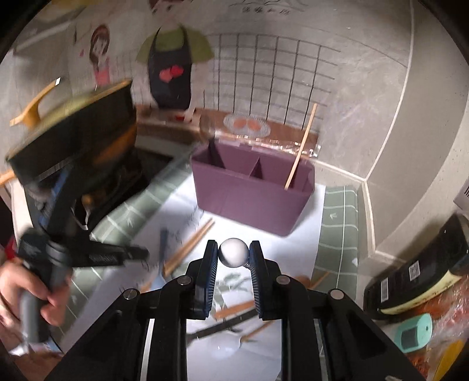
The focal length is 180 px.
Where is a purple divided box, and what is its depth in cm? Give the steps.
Pixel: (240, 181)
Endpoints: (191, 164), (306, 202)
Apparent size = √((306 - 191)² + (202 - 164)²) = 121 px
Actual size ≈ 17.8 cm
Distance = focal length · actual size / apparent size = 180 · 17.8 / 121 = 26.5 cm
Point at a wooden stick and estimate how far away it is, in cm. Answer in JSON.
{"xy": [176, 259], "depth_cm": 26.8}
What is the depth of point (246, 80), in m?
0.326
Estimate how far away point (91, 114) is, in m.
0.173
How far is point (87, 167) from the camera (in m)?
0.207
